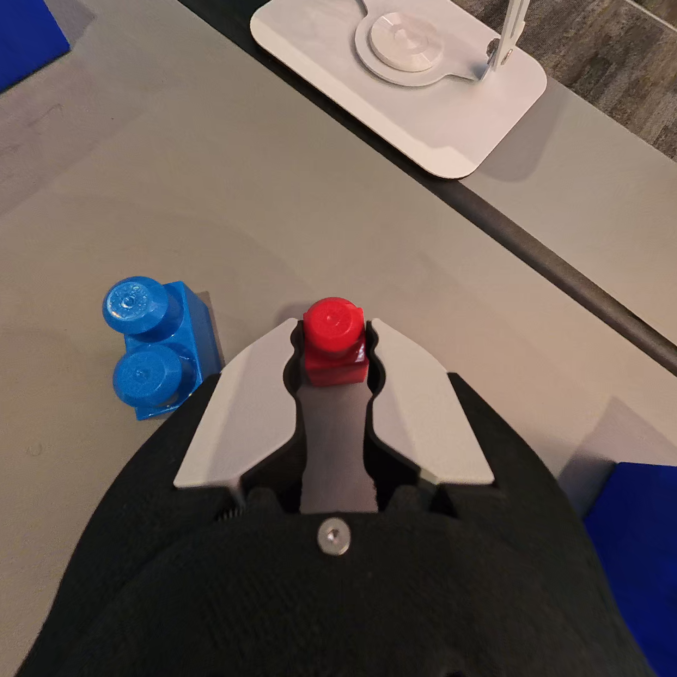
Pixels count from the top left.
When you look at this photo, can you tell me which of the two, the small red one-stud block seen at (334, 348) or the grey table seen at (256, 219), is positioned farther away from the camera that took it?

the grey table

Which is at a greater distance from the camera, the blue two-stud block seen at (157, 348) or the spot at (447, 156)?

the spot at (447, 156)

Is it more than 10 centimetres from the camera to the spot at (609, 261)?

yes

